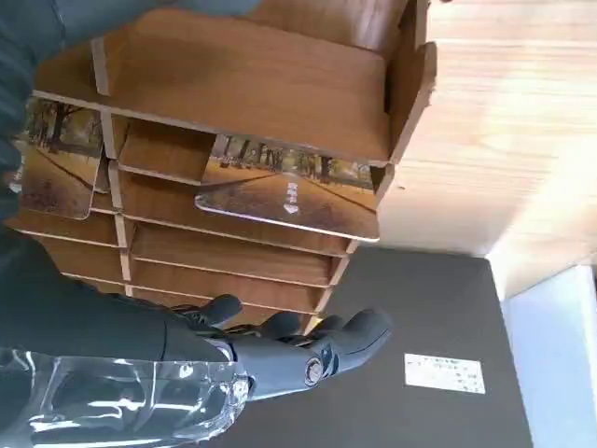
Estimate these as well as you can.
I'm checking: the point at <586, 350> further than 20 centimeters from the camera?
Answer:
yes
